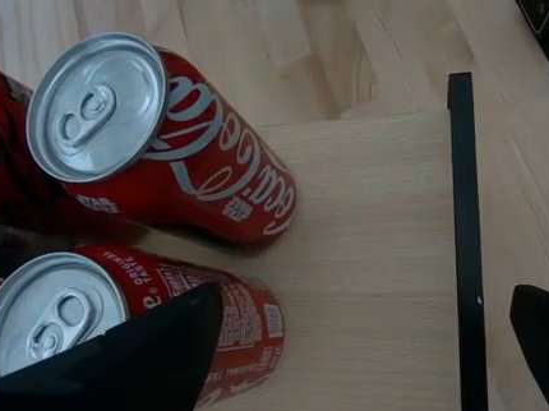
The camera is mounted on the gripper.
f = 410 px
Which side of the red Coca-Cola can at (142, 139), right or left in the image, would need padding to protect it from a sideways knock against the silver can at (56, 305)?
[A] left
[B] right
[A] left
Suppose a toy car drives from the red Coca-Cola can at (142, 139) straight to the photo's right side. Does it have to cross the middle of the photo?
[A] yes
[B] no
[A] yes
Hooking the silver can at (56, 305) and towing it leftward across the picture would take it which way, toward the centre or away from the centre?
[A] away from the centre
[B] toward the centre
[A] away from the centre
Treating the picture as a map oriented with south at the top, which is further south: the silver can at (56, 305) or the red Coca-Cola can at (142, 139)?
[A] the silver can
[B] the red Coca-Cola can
[B] the red Coca-Cola can
